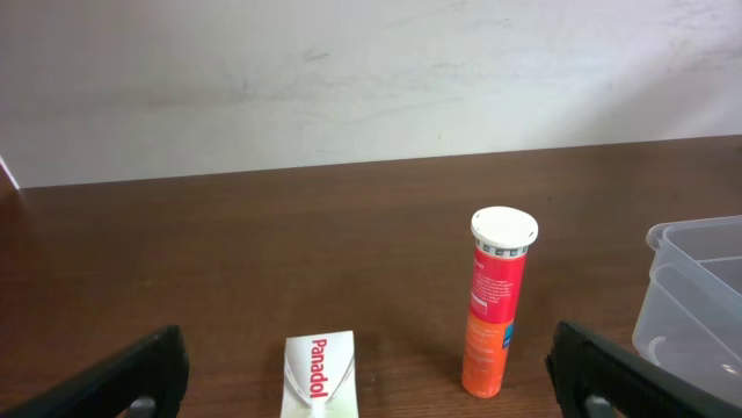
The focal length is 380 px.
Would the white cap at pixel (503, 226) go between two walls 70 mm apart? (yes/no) yes
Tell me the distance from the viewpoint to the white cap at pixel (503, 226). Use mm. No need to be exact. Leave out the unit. 200
